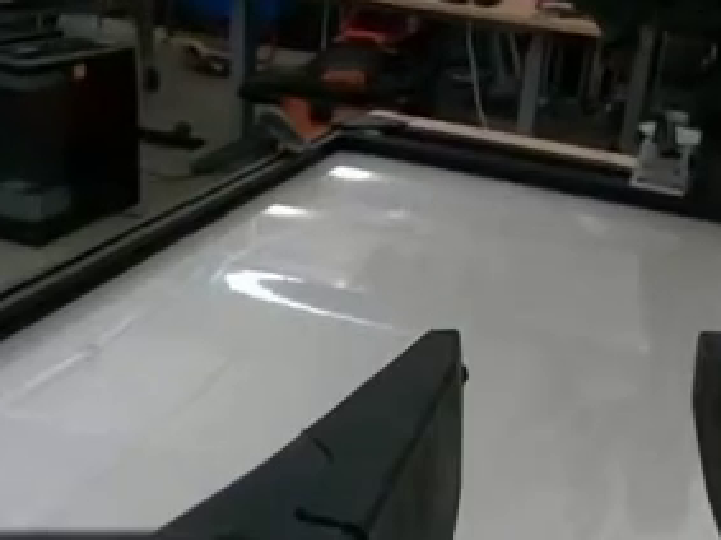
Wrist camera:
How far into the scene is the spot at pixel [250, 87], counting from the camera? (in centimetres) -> 276.5 centimetres
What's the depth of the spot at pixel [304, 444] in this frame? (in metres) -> 0.076 metres
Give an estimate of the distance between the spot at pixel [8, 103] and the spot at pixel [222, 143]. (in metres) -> 0.880 metres
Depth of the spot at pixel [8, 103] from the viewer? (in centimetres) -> 220.7 centimetres
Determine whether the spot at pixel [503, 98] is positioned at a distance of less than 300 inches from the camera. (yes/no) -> Yes
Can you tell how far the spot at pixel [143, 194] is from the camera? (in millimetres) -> 2624 millimetres
